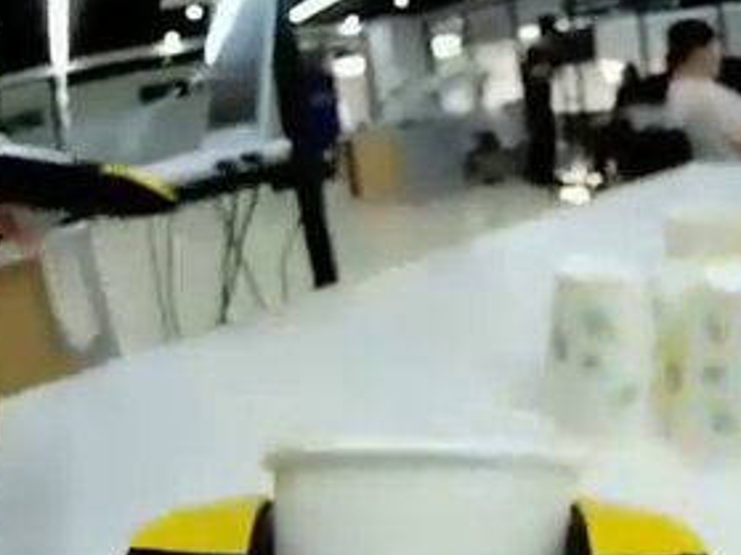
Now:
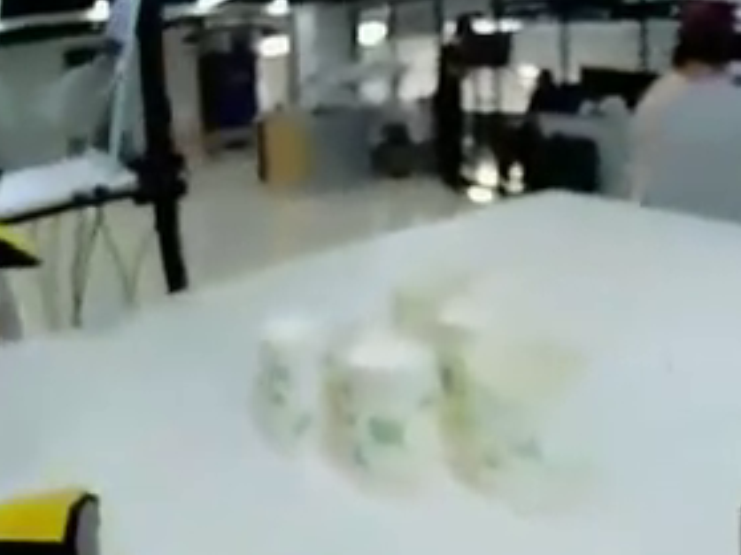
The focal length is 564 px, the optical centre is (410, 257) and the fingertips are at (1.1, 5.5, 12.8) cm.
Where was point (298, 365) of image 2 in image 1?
[620, 308]
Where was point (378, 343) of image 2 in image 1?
[719, 269]
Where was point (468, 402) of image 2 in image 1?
out of view
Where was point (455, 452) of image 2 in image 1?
out of view
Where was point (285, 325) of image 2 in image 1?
[583, 262]
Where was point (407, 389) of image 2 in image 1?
out of view
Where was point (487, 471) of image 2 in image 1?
out of view
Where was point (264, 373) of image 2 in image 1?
[567, 325]
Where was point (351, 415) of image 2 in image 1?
[716, 364]
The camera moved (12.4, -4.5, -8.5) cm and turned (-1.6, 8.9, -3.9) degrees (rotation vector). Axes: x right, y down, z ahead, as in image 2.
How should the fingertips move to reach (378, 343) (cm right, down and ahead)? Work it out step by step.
In image 1: (719, 269)
Lens distortion: too large to triangulate
Depth: about 32.6 cm
Right of the camera = (x - centre x) * depth / focal length = (378 - 410) * 32.6 / 564 = -1.8 cm
Down from the camera = (y - centre y) * depth / focal length = (343 - 257) * 32.6 / 564 = 5.0 cm
Offset = (right, down, depth) - fingertips = (-1.8, 5.0, 32.6) - (1.1, 5.5, 12.8) = (-2.9, -0.5, 19.8) cm
Is that point where the fingertips would close? no
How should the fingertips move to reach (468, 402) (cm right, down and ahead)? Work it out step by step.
In image 1: out of view, so can't triangulate
Depth: about 29.8 cm
Right of the camera: about 3.2 cm
Down from the camera: about 7.9 cm
Offset = (right, down, depth) - fingertips = (3.2, 7.9, 29.8) - (1.1, 5.5, 12.8) = (2.1, 2.4, 17.0) cm
Is that point where the fingertips would close? no
